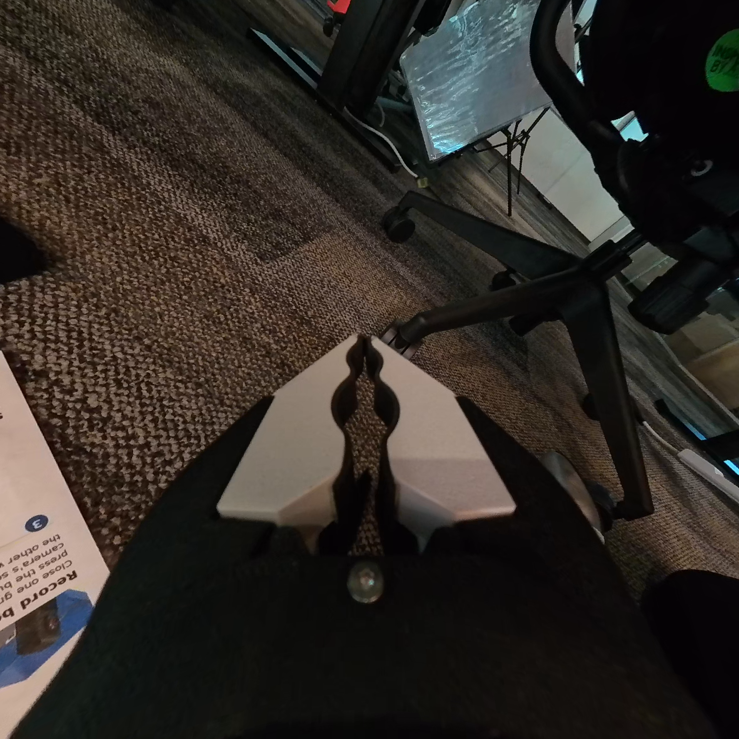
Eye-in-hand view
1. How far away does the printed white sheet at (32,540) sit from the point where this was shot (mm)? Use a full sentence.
The printed white sheet at (32,540) appears at a camera distance of 167 millimetres.
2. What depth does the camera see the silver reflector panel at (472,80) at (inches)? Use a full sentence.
The camera is separated from the silver reflector panel at (472,80) by 37.1 inches.
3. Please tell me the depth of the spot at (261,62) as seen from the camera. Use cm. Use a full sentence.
The distance from the camera to the spot at (261,62) is 85.4 centimetres.
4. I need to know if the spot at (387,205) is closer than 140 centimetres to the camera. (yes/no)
yes
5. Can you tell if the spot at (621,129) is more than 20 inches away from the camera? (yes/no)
yes
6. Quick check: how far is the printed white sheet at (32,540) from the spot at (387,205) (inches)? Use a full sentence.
A straight line from the printed white sheet at (32,540) to the spot at (387,205) would be 32.7 inches long.
